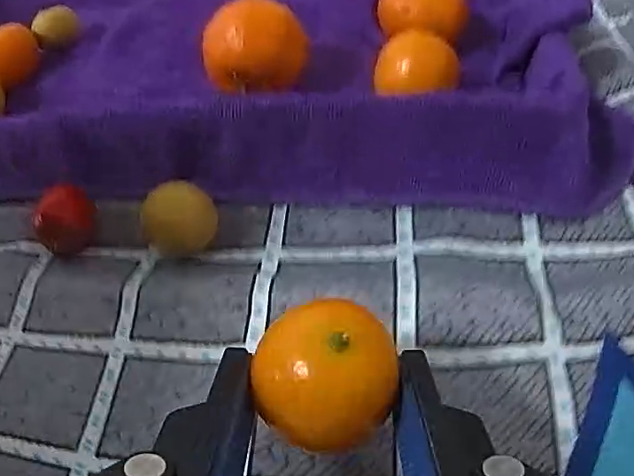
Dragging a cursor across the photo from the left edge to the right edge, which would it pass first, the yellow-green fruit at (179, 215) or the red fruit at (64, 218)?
the red fruit

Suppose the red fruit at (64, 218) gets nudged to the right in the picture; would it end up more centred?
yes

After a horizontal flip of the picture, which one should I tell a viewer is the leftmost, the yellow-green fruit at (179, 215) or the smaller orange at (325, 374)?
the smaller orange

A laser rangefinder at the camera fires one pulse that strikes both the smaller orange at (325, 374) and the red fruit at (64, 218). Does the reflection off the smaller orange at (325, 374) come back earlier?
yes

